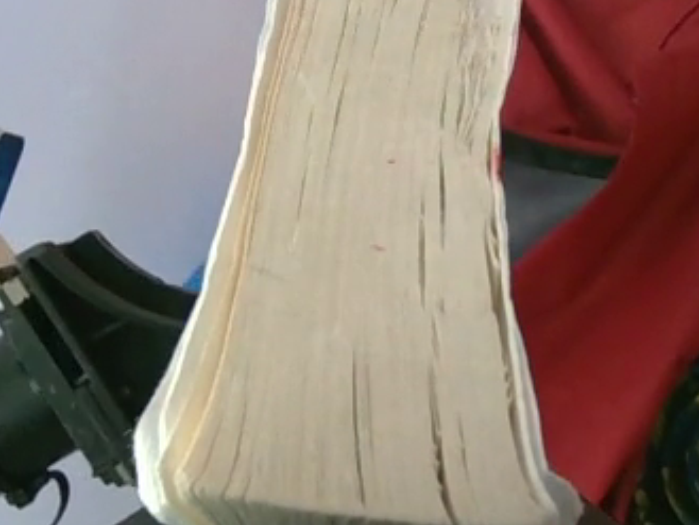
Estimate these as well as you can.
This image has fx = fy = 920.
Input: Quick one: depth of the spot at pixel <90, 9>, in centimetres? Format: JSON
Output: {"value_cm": 93.4}
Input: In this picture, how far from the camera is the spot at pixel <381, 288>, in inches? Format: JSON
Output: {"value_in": 3.6}
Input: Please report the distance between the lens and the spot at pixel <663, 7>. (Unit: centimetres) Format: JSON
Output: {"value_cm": 41.6}
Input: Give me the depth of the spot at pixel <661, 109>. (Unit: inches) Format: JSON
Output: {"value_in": 13.8}
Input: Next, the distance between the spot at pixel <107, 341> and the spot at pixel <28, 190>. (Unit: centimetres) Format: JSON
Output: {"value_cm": 60.4}
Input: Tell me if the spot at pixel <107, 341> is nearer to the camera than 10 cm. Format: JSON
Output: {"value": false}
